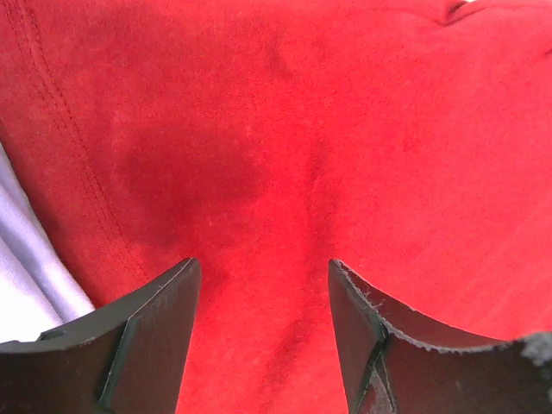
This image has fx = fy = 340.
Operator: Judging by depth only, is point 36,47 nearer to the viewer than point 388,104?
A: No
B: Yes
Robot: B
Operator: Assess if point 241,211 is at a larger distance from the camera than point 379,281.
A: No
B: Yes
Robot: A
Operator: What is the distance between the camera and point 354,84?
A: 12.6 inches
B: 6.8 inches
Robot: B
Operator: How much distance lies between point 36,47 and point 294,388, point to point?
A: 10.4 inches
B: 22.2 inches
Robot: A
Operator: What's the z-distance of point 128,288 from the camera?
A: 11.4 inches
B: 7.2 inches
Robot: B
